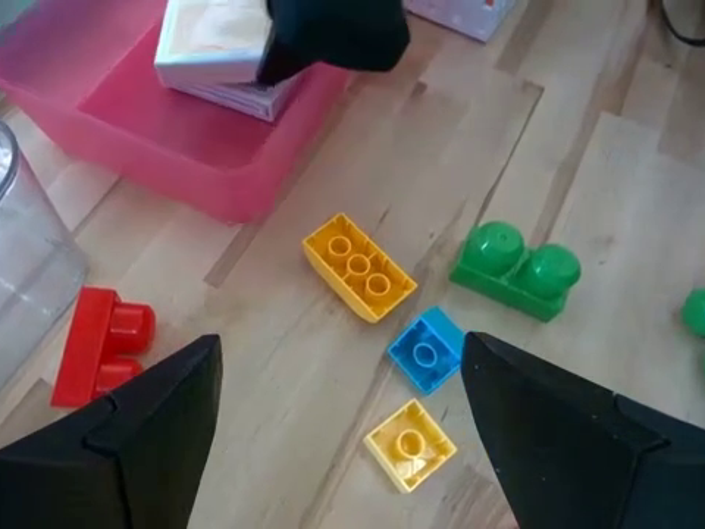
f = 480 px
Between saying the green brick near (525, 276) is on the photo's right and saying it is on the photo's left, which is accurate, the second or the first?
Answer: The first
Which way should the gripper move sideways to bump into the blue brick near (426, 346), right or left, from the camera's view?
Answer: Right
